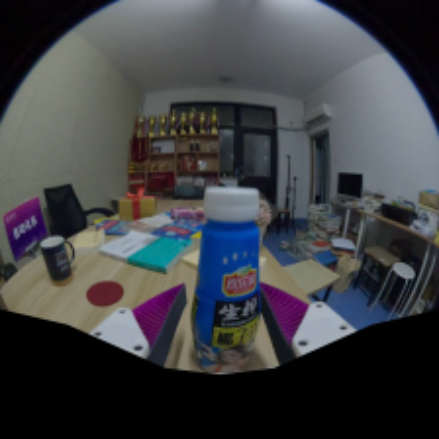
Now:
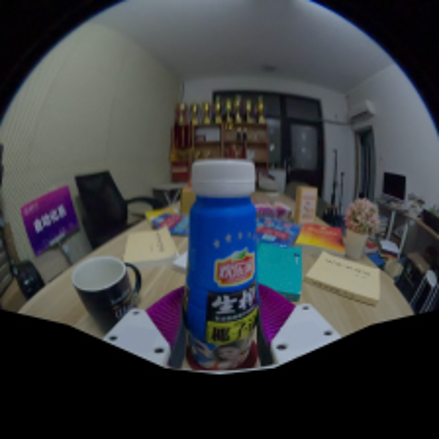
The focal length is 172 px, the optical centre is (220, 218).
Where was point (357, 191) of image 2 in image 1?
[313, 193]
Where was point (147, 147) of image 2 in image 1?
[106, 161]
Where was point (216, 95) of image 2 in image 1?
[173, 107]
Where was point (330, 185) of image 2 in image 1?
[283, 190]
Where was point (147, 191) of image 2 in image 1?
[106, 202]
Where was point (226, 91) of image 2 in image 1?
[183, 102]
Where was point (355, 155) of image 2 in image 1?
[310, 159]
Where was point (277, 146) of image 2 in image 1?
[229, 155]
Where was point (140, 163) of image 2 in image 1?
[99, 176]
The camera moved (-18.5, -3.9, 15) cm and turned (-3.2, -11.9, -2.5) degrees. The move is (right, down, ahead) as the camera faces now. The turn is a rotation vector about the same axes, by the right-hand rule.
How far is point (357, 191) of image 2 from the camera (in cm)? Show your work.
In image 1: (313, 193)
Lens distortion: too large to triangulate
Depth by eye ≈ 279.0 cm
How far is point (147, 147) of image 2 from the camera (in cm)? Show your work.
In image 1: (106, 161)
Lens distortion: too large to triangulate
Depth by eye ≈ 228.5 cm
